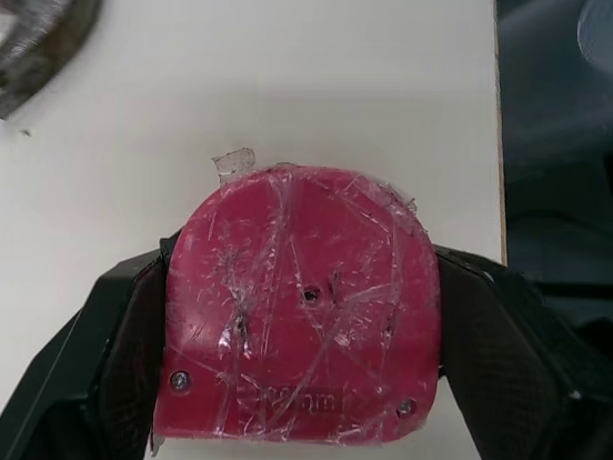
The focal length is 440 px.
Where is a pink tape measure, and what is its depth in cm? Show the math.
Pixel: (297, 296)
Edges: (294, 439), (303, 165)
Apparent size = sqrt((303 - 294)^2 + (439 - 165)^2) = 274 px
Actual size ≈ 5.3 cm
Depth = focal length * actual size / apparent size = 440 * 5.3 / 274 = 8.5 cm
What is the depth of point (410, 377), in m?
0.08
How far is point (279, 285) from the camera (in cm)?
8.5
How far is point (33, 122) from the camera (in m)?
0.12
